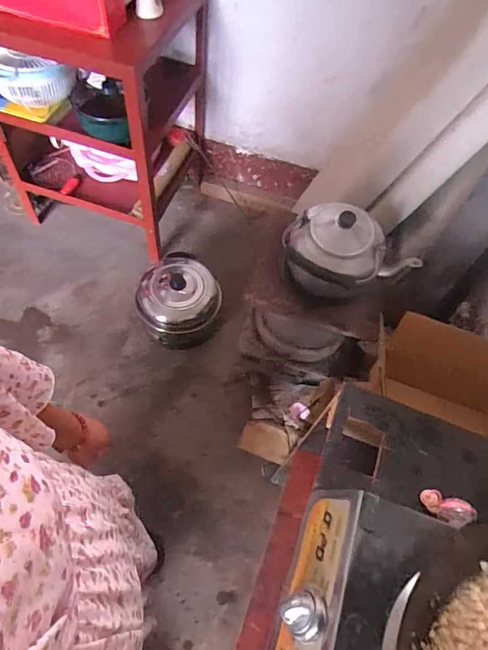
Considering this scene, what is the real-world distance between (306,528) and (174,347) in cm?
101.5

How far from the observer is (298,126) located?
1.51 m

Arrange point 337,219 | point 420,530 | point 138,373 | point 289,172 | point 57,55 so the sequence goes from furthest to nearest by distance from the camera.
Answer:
point 289,172 > point 138,373 > point 57,55 > point 337,219 > point 420,530

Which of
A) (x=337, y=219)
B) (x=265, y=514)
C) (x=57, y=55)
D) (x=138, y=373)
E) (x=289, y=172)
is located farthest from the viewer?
(x=289, y=172)

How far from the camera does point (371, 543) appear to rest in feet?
1.71

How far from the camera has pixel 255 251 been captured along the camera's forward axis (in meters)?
1.66

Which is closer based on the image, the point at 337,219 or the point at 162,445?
the point at 337,219

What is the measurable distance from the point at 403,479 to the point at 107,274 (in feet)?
4.42

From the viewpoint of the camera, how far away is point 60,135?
131.3cm

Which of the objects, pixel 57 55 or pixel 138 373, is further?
pixel 138 373

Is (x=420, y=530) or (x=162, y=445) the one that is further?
(x=162, y=445)

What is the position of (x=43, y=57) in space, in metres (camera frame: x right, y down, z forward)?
(-0.529, -0.704, 1.132)

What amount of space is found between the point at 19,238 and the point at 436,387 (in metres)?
1.57

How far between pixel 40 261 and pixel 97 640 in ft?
5.31

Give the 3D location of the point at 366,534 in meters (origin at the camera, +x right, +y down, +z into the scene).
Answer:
(0.142, 0.245, 0.528)

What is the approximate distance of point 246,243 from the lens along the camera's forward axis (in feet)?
5.60

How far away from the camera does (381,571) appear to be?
508mm

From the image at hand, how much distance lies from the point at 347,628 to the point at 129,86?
1.23 metres

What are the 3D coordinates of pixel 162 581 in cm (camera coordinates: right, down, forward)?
(-22.9, 71.5, 123.1)

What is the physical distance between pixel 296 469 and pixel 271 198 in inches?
44.07

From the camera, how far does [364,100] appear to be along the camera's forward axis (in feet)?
4.45

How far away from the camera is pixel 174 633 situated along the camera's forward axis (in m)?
1.18

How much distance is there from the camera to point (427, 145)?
3.357 feet
